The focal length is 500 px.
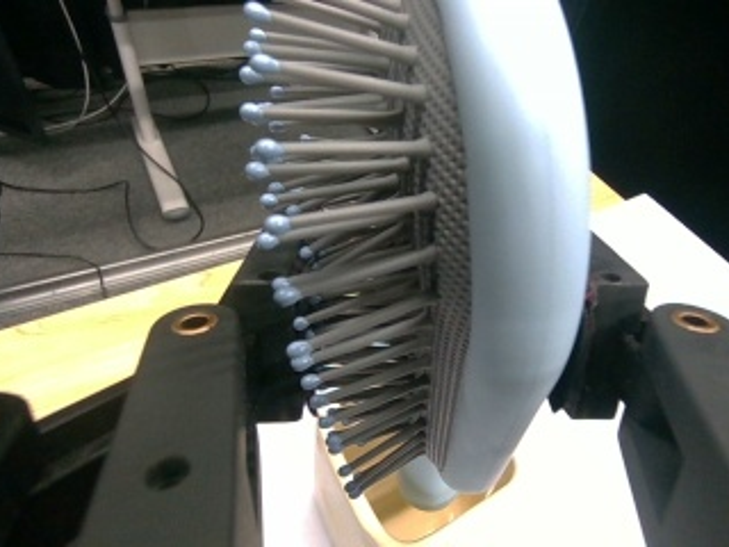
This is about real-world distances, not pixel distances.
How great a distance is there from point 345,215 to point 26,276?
1.42 meters

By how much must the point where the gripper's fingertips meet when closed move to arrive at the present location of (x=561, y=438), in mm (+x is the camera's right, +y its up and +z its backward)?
(129, -122, -235)

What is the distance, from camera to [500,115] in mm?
59

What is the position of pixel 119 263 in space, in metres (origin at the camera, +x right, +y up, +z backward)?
(-0.619, 0.026, -1.290)

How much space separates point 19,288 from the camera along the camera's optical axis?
1212 mm

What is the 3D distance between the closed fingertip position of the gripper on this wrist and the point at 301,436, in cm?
25.5

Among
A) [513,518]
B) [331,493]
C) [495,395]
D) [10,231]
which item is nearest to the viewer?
[495,395]

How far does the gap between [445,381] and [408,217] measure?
0.03 metres

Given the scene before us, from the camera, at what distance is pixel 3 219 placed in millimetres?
1353

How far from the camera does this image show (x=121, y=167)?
1529mm

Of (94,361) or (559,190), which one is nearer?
(559,190)

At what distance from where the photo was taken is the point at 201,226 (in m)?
1.41

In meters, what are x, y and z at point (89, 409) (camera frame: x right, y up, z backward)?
(-0.040, -0.020, -0.074)

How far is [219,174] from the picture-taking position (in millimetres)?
1558

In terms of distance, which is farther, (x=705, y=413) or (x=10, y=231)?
(x=10, y=231)

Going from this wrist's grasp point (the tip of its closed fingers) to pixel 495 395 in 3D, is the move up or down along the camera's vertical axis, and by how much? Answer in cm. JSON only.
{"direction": "down", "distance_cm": 2.4}

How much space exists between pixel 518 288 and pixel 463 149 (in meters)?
0.02

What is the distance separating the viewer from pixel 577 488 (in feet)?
1.05

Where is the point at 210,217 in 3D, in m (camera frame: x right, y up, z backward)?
(-0.434, 0.159, -1.431)

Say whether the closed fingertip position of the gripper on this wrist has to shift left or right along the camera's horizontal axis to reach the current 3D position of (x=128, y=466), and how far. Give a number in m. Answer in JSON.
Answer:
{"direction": "left", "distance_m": 0.037}

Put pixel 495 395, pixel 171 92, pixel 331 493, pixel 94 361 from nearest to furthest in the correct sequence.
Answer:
1. pixel 495 395
2. pixel 331 493
3. pixel 94 361
4. pixel 171 92

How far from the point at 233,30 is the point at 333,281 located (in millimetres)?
1696

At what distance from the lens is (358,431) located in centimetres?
9.2

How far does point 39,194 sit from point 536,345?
5.445ft

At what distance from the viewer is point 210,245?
1358 millimetres

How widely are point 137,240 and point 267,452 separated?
1.18 metres

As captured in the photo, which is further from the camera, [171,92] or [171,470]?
[171,92]
